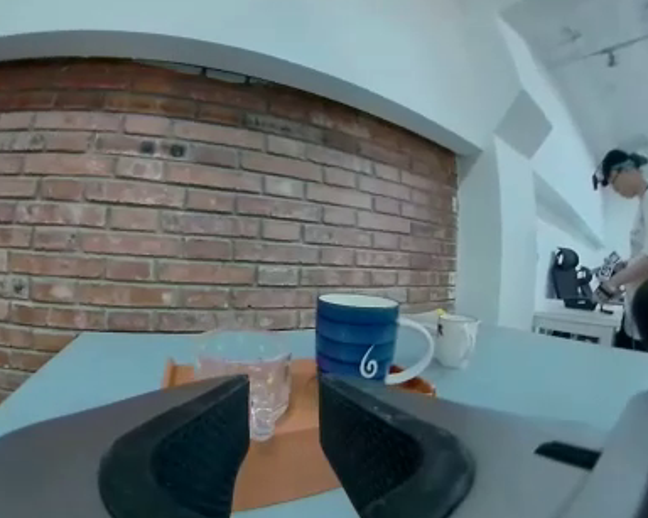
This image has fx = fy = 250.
Pixel (125, 336) or pixel (275, 491): which one is nearer the camera?
[A] pixel (125, 336) [B] pixel (275, 491)
[B] pixel (275, 491)
What distance separates pixel (118, 221) from the camera?
[A] 0.45 m [B] 0.63 m
[A] 0.45 m
Depth of pixel (58, 269) from the viewer?
[A] 0.19 m [B] 0.38 m [C] 0.27 m
[B] 0.38 m
how far away is pixel (86, 66) from the camera in this shot
[A] 0.37 m [B] 0.26 m
[A] 0.37 m
